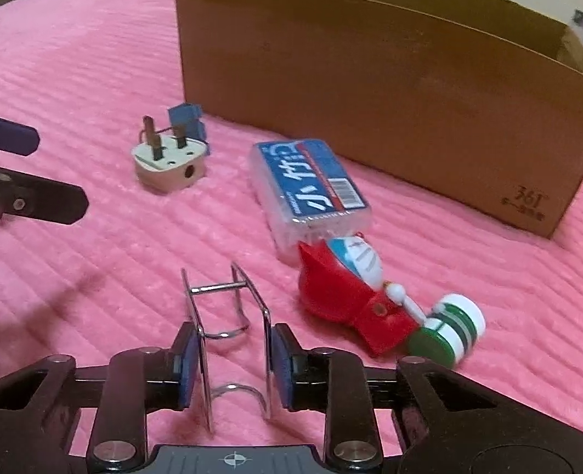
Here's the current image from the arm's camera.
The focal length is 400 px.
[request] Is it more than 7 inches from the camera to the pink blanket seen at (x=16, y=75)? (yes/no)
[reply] Yes.
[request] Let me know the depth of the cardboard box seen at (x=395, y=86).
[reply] It's about 25.7 centimetres away.
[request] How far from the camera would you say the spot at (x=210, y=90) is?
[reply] 33.2 centimetres or so.
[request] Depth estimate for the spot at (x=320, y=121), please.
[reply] 30.4 centimetres.
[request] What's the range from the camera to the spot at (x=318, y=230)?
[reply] Looks like 23.1 centimetres.
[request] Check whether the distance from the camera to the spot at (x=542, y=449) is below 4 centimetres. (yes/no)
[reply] No.
